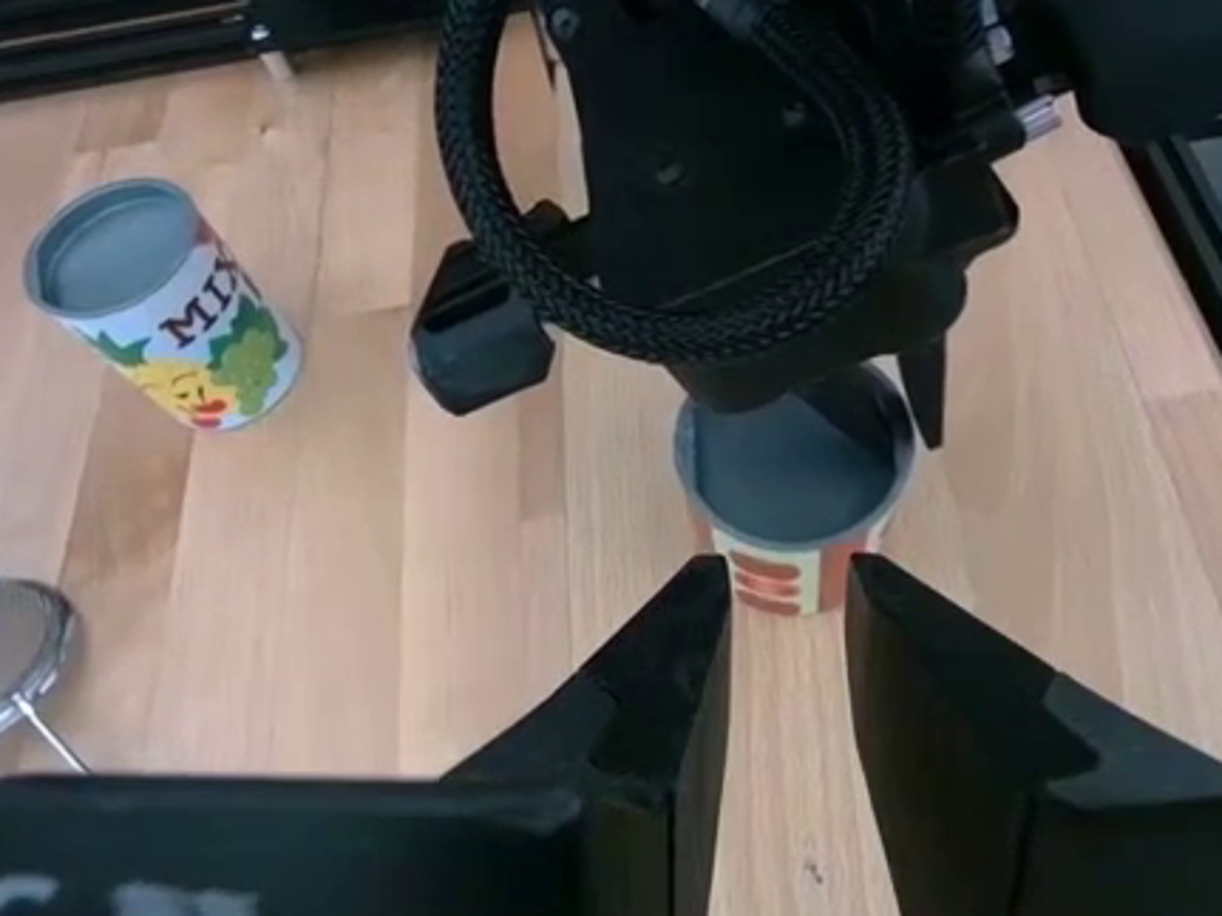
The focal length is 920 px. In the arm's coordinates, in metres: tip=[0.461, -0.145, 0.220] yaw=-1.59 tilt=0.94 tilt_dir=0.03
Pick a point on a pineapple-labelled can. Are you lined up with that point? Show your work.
Pineapple-labelled can: at (137, 279)
Where the gripper would land if it went straight down: (779, 847)
Offset right in the image ≈ -0.221 m
Offset up in the image ≈ 0.181 m
Image right, in the arm's axes = (cos(yaw), sin(yaw)) = (cos(-1.59), sin(-1.59)) = (-0.019, -1.000)
Image up, in the arm's axes = (-sin(yaw), cos(yaw)) = (1.000, -0.019)
Move = offset right * image right + offset up * image up = -0.221 * (-0.019, -1.000) + 0.181 * (1.000, -0.019) = (0.185, 0.218) m
Target = tip + move = (0.461, -0.145) + (0.185, 0.218) = (0.646, 0.073) m
Distance to move = sqrt(0.185^2 + 0.218^2) = 0.286 m
Lined up (within 0.02 m)? 0.286 >= 0.02, so no
